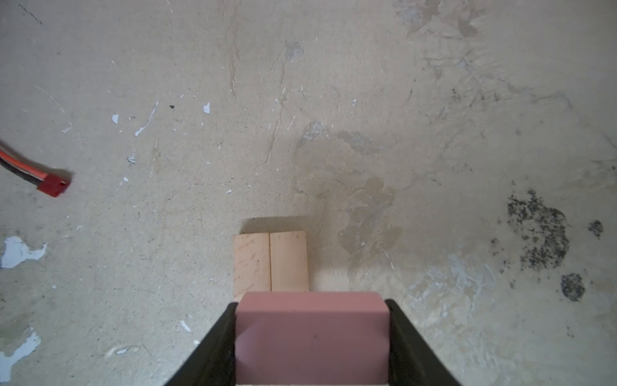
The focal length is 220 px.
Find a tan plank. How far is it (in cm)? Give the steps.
Pixel: (288, 243)
Edge pixels: (270, 262), (307, 260)
Size in pixels = √((307 − 270)² + (262 − 260)²) = 37 px
True size ≈ 2.4 cm
Depth = focal length × true size ÷ size in pixels = 220 × 2.4 ÷ 37 = 14.3 cm
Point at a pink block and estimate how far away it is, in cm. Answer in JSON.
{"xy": [324, 326], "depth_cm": 8.4}
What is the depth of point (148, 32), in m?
0.18
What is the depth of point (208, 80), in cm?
17.9
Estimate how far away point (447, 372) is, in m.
0.06
